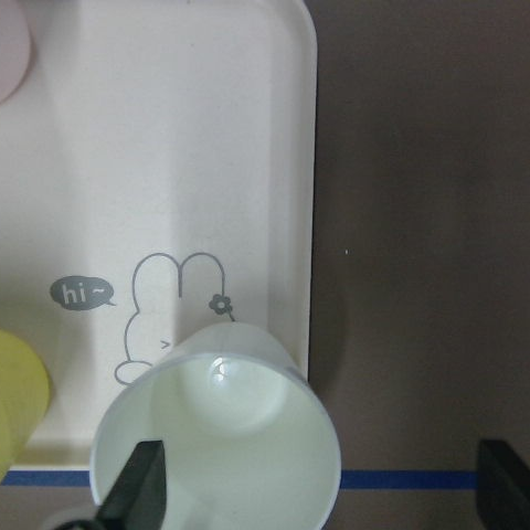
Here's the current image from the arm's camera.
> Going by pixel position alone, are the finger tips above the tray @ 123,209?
No.
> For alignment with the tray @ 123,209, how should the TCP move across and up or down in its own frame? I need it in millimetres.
Left by 86 millimetres, then up by 75 millimetres.
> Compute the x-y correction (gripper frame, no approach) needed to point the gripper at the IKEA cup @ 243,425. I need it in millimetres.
Left by 33 millimetres, then down by 27 millimetres.
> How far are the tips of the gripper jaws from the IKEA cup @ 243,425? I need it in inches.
3.6 inches.
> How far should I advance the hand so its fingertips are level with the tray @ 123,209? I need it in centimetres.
7.7 centimetres.
